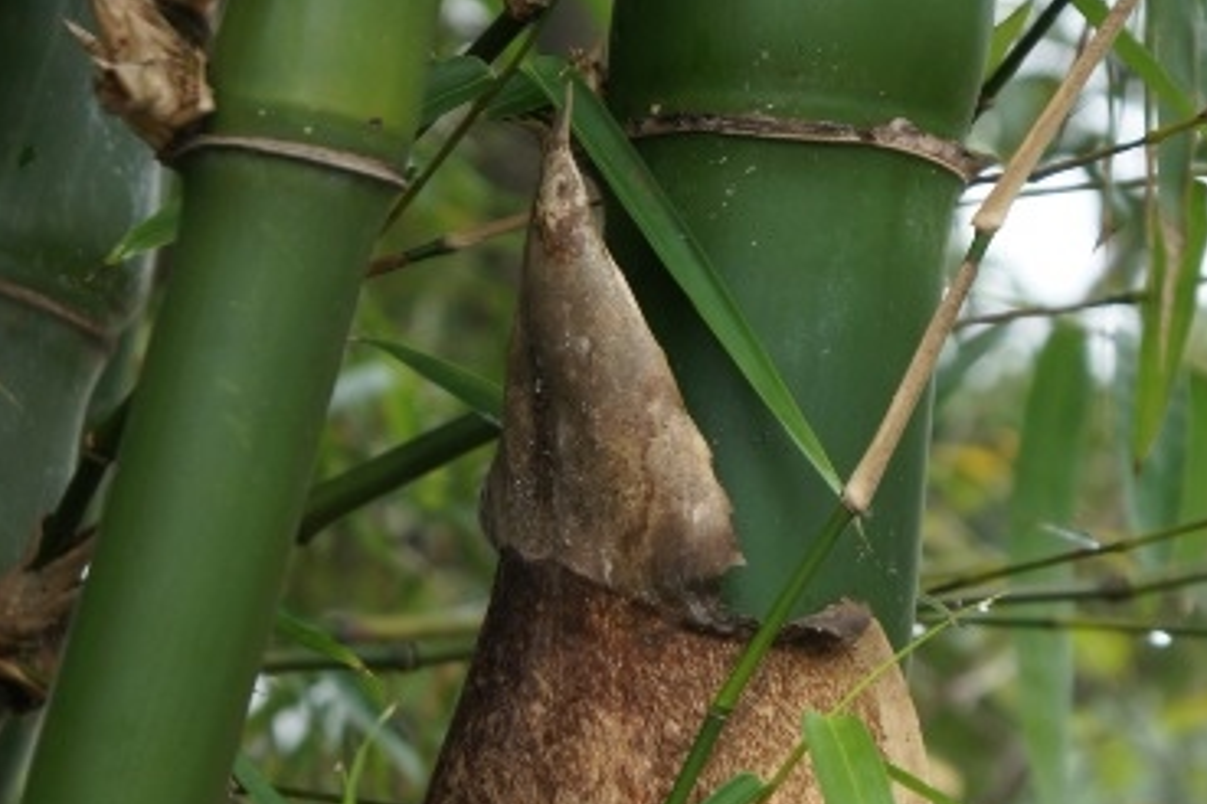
What's the real length of the dried leaf sheath at (603, 426), longest dimension? Tell me briefly.
12.6 centimetres or so.
Where along the depth axis is the dried leaf sheath at (603, 426), counting from the camera? Tell me briefly.
About 100.7 centimetres from the camera.
